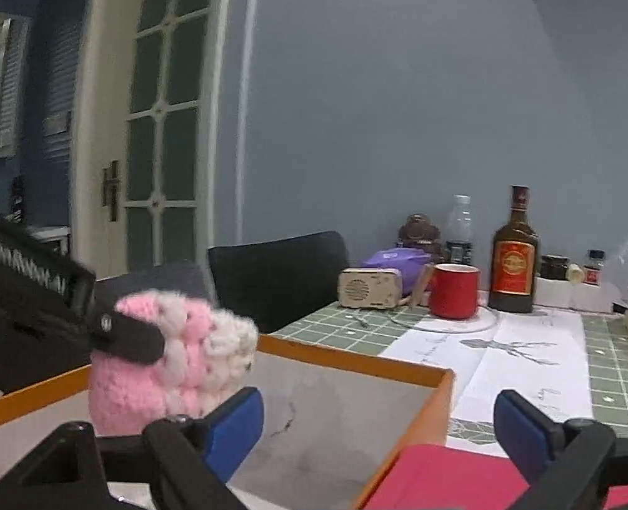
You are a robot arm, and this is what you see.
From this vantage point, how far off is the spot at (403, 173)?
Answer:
43.6 in
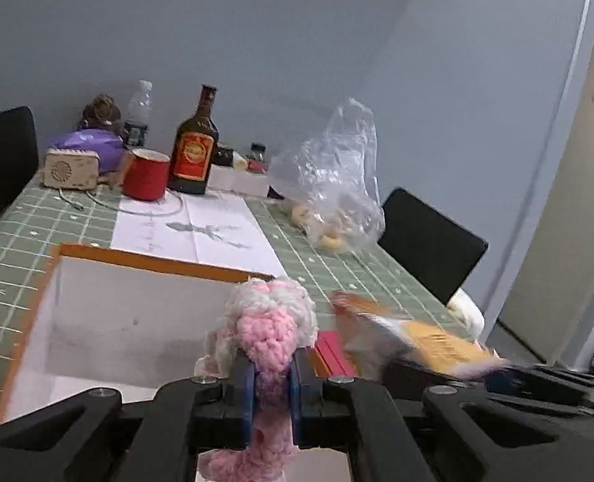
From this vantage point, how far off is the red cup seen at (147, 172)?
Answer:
34.6 in
